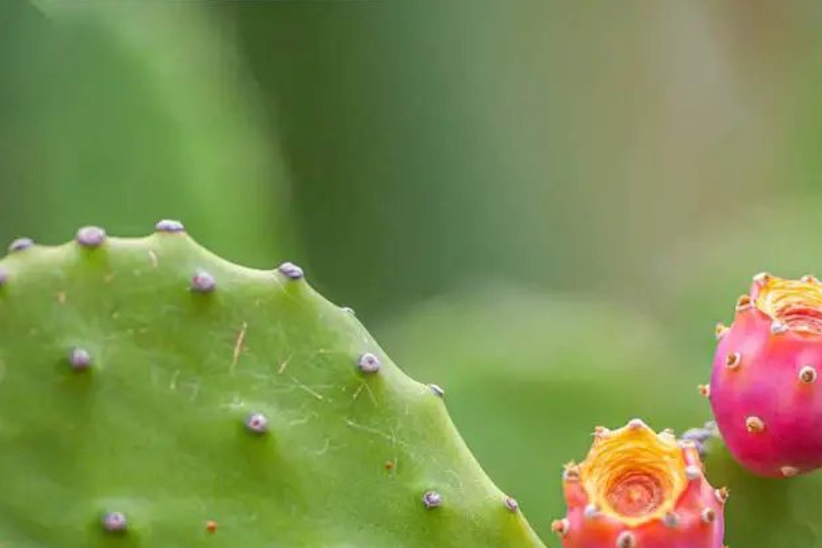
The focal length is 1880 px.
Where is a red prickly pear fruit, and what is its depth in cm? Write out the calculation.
Position in the image: (794, 377)
Edge pixels: (769, 475), (821, 281)
Apparent size = sqrt((821 - 769)**2 + (475 - 281)**2) = 201 px
True size ~ 4.2 cm
Distance = focal length * true size / apparent size = 1880 * 4.2 / 201 = 39.3 cm
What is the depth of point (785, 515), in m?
0.43
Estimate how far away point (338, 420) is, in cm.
39.0
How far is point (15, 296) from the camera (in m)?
0.37
